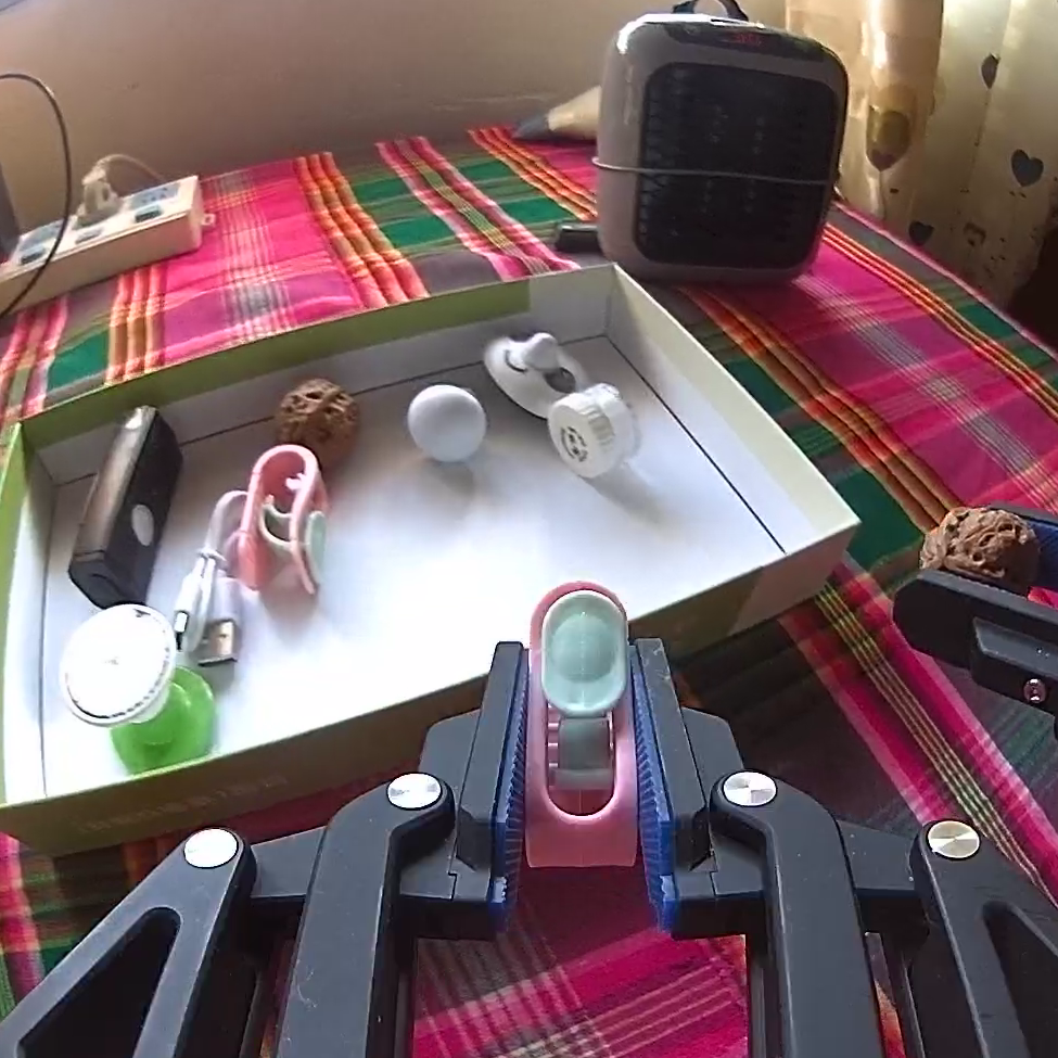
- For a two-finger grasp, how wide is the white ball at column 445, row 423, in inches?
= 1
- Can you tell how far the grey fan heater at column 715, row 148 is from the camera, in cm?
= 26
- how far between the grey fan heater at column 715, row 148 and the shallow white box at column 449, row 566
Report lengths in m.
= 0.21
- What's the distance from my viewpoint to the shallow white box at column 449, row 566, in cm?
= 19
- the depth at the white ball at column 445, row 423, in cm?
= 21
